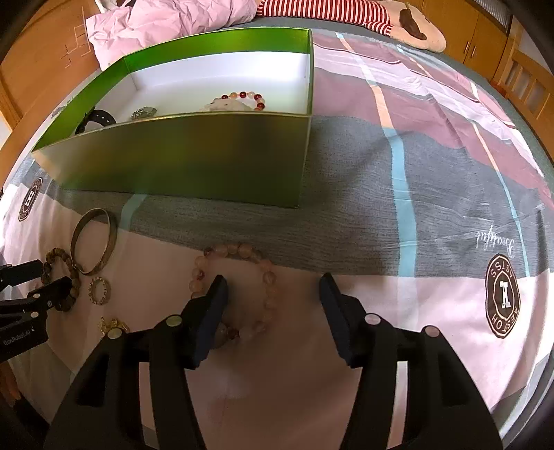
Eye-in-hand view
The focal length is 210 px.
- The green box at [193, 165] nearer to the lens than the spot at pixel [328, 112]?
- Yes
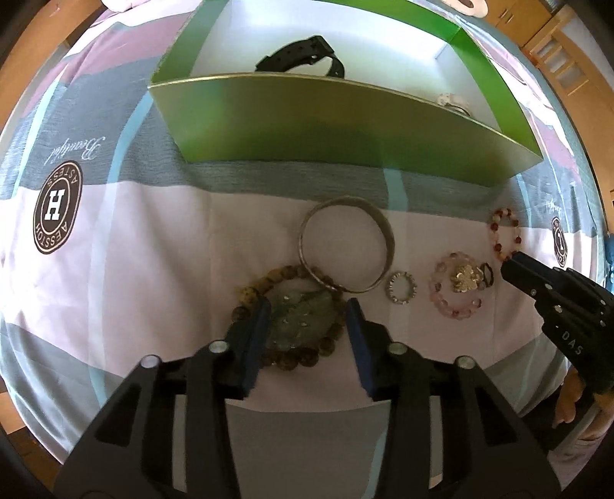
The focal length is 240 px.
- The spot at pixel [404, 119] nearer to the lens than the spot at pixel [254, 271]?
- Yes
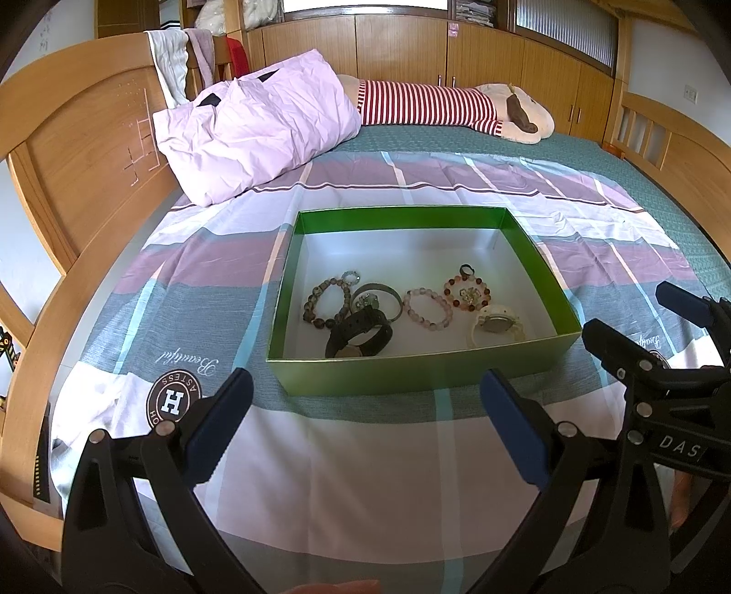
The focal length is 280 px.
- The red-and-white striped shirt at [434, 108] nearer to the lens than the shallow green cardboard box at [411, 370]?
- No
